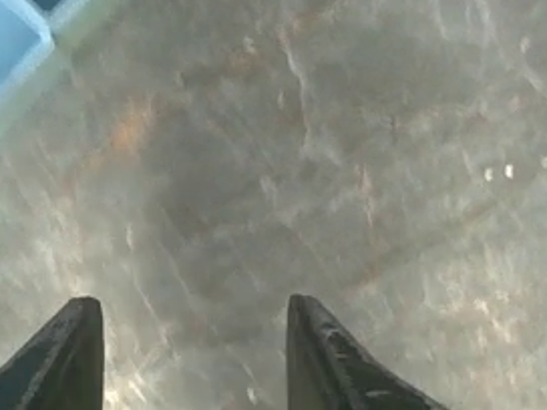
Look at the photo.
real distance pixel (304,185) to pixel (415,51) = 2.4 inches
distance from camera to pixel (415,51) = 12.2 inches
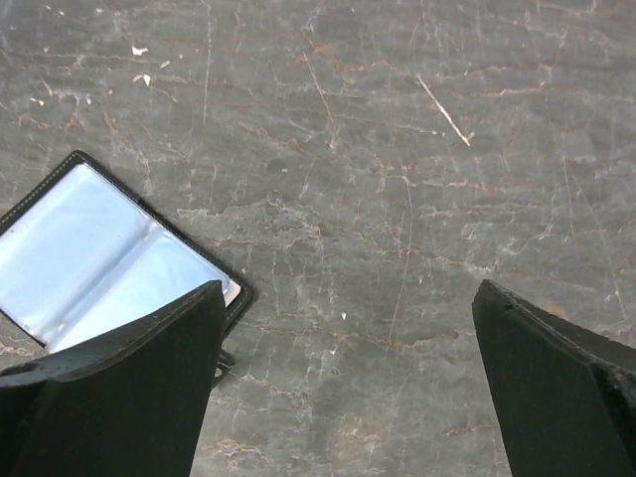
real distance pixel (572,421) to pixel (225,186) = 10.3 inches
distance from camera to pixel (307,171) = 12.0 inches
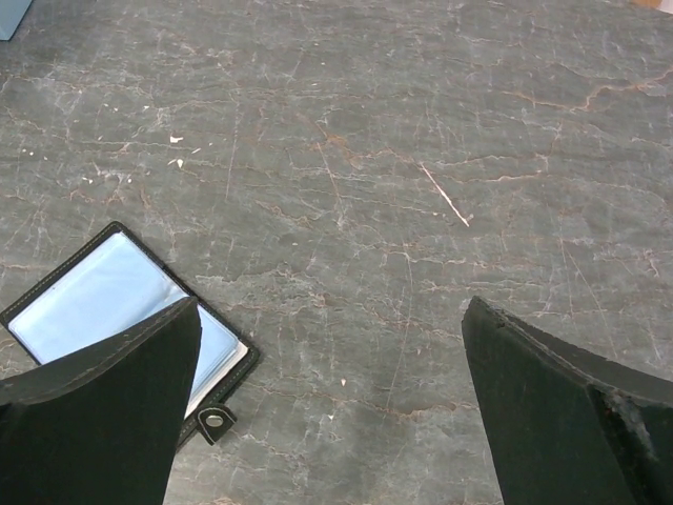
real distance pixel (136,289) to pixel (226,257) = 2.7 inches
distance from camera to pixel (136,289) = 12.7 inches
